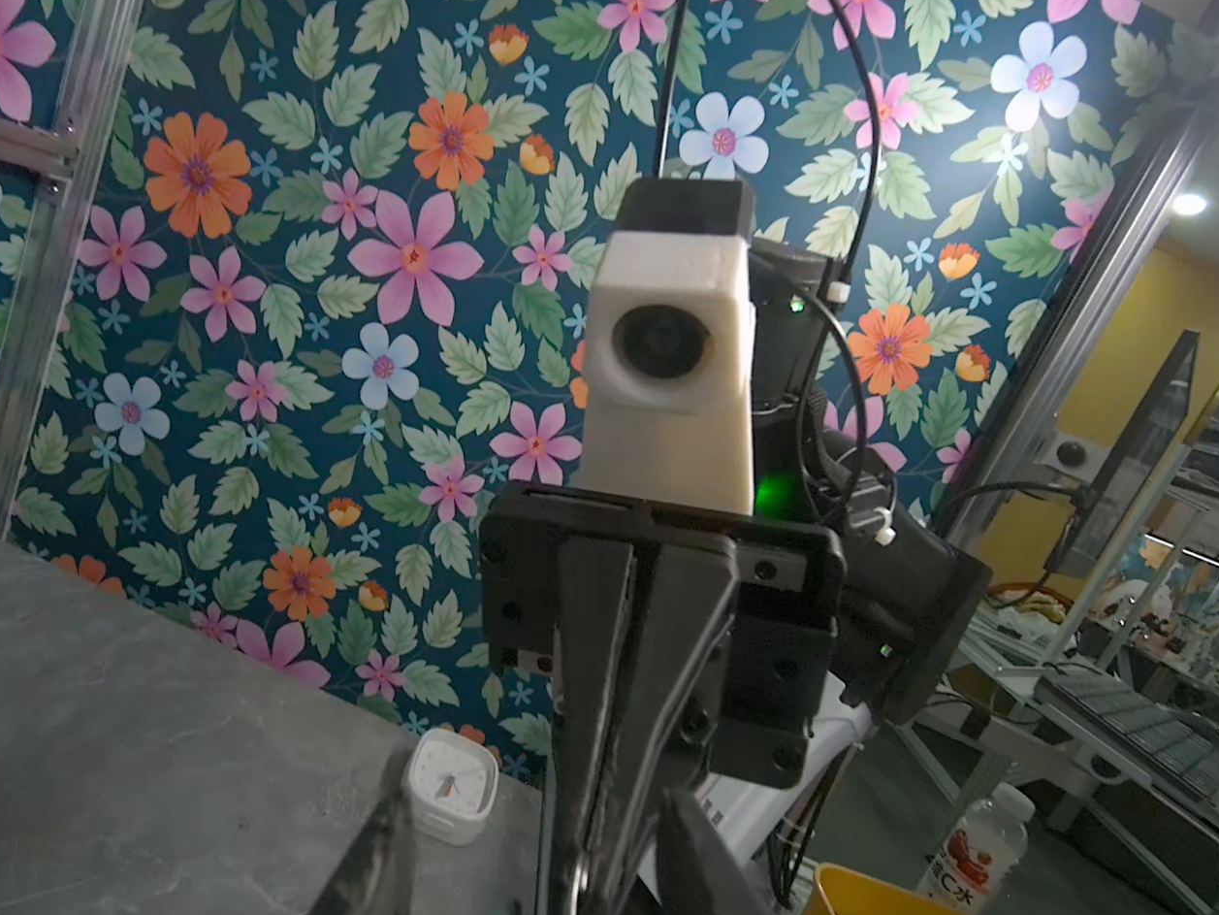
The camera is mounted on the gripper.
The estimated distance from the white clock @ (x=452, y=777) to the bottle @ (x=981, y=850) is 0.65 m.
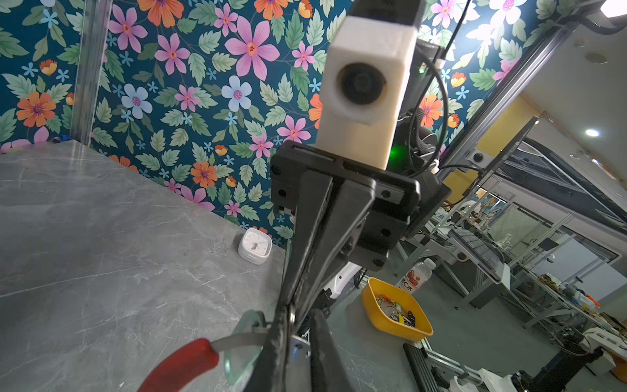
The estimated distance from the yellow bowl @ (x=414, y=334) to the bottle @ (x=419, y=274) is 0.24 m.
